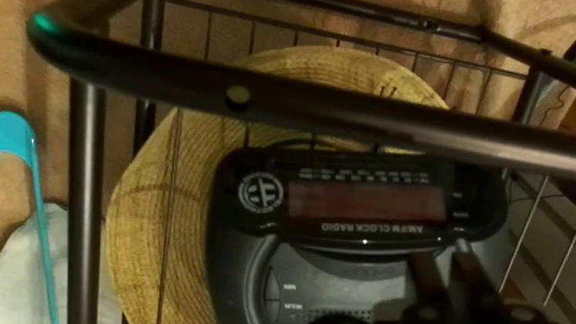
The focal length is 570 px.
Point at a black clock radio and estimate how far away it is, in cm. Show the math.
Pixel: (321, 214)
Opposite edges: (205, 251), (509, 251)
Size in pixels = 509 - 205 = 304 px
Physical size ≈ 13.7 cm
Distance from the camera = focal length * physical size / size in pixels = 570 * 13.7 / 304 = 25.7 cm
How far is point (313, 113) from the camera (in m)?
0.166
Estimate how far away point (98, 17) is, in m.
0.204
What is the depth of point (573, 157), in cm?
18.6
